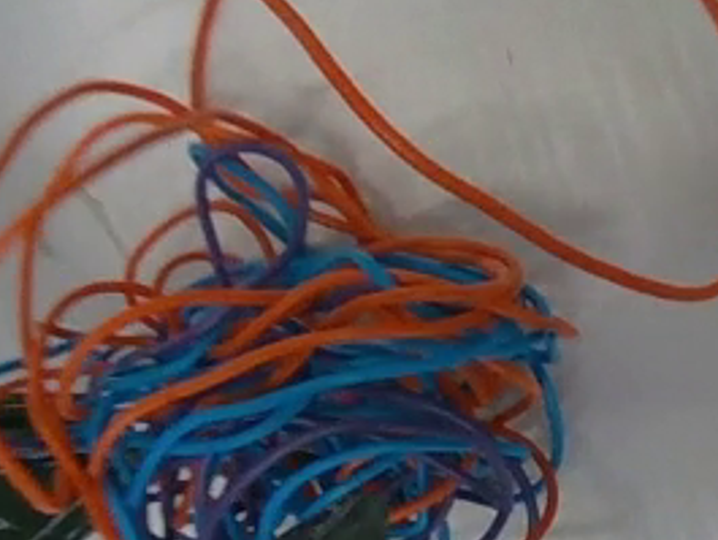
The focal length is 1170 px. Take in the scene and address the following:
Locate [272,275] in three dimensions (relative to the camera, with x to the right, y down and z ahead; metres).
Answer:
(-0.012, 0.001, 0.191)

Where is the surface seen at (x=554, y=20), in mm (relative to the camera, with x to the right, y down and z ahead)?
(29, -36, 172)

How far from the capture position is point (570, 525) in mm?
190

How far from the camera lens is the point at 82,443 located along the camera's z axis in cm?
18.8

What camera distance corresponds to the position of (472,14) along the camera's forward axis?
18.0cm

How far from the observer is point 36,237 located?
0.25 meters

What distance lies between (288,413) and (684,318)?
0.06m

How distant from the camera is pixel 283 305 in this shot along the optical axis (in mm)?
178

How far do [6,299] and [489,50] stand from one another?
0.398 feet

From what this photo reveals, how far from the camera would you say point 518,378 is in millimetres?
179

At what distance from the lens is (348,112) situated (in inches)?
7.76

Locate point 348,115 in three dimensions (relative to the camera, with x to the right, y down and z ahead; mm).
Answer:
(-1, -25, 197)

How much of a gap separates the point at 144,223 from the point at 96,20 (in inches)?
1.40

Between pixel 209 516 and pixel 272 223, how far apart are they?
5.0 centimetres

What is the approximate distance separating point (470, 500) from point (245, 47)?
0.08m

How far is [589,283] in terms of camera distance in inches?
7.02

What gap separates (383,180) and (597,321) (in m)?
0.04

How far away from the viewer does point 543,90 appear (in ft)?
0.58
